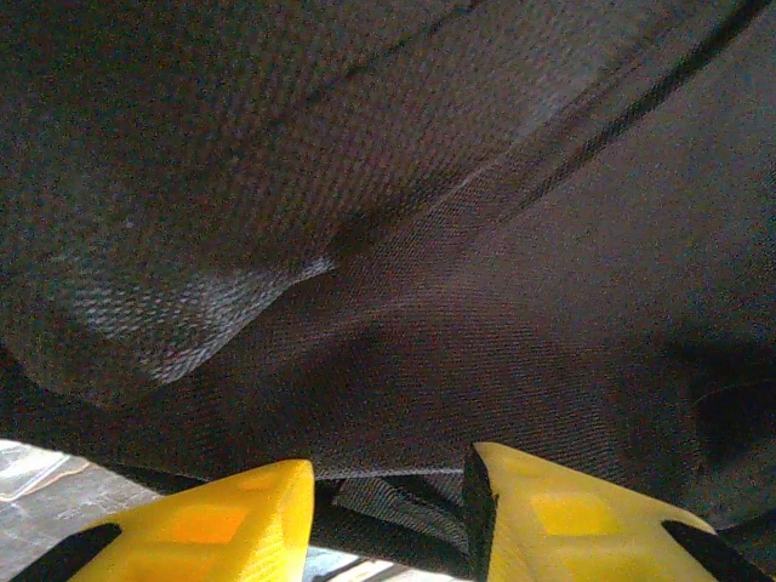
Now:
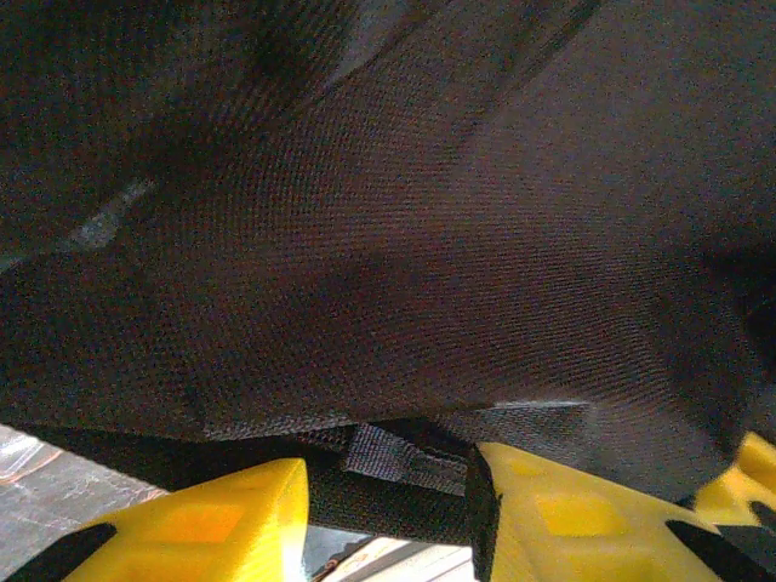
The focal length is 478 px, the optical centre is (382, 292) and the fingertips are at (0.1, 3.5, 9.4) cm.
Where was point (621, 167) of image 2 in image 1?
[602, 272]
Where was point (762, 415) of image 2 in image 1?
[702, 494]
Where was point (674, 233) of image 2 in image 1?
[643, 327]
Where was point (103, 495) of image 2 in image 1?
[93, 517]
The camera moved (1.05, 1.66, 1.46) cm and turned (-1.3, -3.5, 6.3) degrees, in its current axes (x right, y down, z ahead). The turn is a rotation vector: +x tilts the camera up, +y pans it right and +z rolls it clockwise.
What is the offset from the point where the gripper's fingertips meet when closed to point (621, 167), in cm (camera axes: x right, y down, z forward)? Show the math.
Match in image 1: (602, 272)
Lens distortion: small
Corrected for the turn = (602, 272) rotated by (1.3, 3.5, -6.3) degrees = (635, 234)
Parallax in y = 234 - 167 = 67 px
Pixels from centre = 234 - 292 = -58 px
Depth = (focal length * move down - pixels from centre * move ahead) / parallax = (478 * 1.66 - (-58) * 1.46) / 67 = (793.48 - (-84.68)) / 67 = 878.16 / 67 = 13.1 cm
Right of the camera = (x - centre x) * depth / focal length = (621 - 382) * 13.1 / 478 = 6.5 cm
Down from the camera = (y - centre y) * depth / focal length = (167 - 292) * 13.1 / 478 = -3.4 cm
From the fingertips = (right, down, depth) - fingertips = (6.5, -3.4, 13.1) - (0.1, 3.5, 9.4) = (6.4, -6.9, 3.7) cm
Would the fingertips close on that exact spot? no
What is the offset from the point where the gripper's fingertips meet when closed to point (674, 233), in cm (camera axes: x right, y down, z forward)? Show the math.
Match in image 1: (643, 327)
Lens distortion: small
Corrected for the turn = (643, 327) rotated by (1.3, 3.5, -6.3) degrees = (684, 286)
Parallax in y = 286 - 233 = 53 px
Pixels from centre = 286 - 292 = -6 px
Depth = (focal length * move down - pixels from centre * move ahead) / parallax = (478 * 1.66 - (-6) * 1.46) / 53 = (793.48 - (-8.76)) / 53 = 802.24 / 53 = 15.1 cm
Right of the camera = (x - centre x) * depth / focal length = (674 - 382) * 15.1 / 478 = 9.2 cm
Down from the camera = (y - centre y) * depth / focal length = (233 - 292) * 15.1 / 478 = -1.9 cm
From the fingertips = (right, down, depth) - fingertips = (9.2, -1.9, 15.1) - (0.1, 3.5, 9.4) = (9.1, -5.4, 5.7) cm
Would the fingertips close on that exact spot? no
